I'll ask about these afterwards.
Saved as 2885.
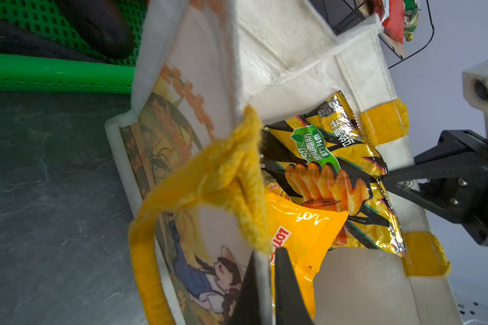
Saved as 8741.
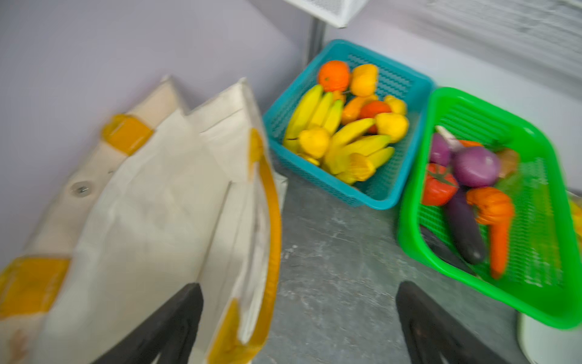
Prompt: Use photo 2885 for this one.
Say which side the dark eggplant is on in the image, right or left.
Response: Left

